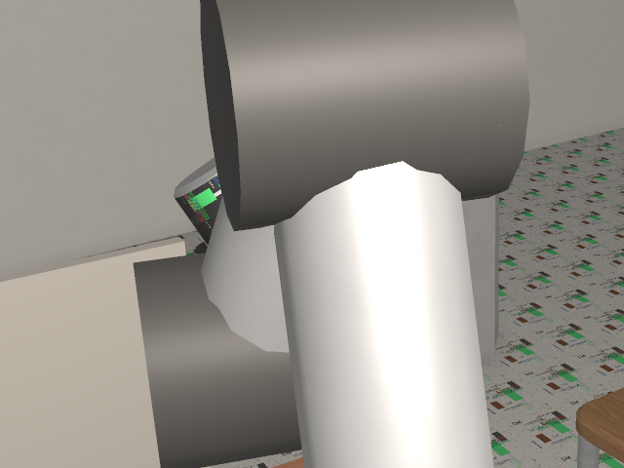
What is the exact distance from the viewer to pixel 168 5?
314.5cm

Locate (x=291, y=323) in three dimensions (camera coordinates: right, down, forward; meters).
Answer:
(-0.008, 0.033, 0.359)

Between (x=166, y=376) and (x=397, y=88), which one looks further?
(x=166, y=376)

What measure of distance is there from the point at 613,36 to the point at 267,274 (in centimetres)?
412.3

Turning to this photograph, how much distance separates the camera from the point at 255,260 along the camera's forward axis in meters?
0.373

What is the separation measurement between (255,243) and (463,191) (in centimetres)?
8.1

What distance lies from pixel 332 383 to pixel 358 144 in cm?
8.5

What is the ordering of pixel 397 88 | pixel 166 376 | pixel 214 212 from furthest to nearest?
pixel 214 212, pixel 166 376, pixel 397 88

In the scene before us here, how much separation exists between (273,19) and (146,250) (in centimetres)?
91.5

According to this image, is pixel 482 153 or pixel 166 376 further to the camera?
pixel 166 376

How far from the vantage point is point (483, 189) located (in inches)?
14.09

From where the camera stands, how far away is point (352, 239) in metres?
0.334

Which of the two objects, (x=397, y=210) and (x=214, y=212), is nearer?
(x=397, y=210)

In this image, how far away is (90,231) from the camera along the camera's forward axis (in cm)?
322.4

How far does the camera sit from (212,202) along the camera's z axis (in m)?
0.675

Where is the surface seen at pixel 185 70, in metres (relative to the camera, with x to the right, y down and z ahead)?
(-0.424, -0.548, 3.237)

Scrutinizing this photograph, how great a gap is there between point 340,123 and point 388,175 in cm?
2.7

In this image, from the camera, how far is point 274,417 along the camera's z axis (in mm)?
399

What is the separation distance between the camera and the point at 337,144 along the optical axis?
12.76 inches

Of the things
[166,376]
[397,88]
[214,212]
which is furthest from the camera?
[214,212]

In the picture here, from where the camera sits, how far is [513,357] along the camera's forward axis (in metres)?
2.393

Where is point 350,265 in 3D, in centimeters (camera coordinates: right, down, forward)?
(1.3, 1.1, 33.5)
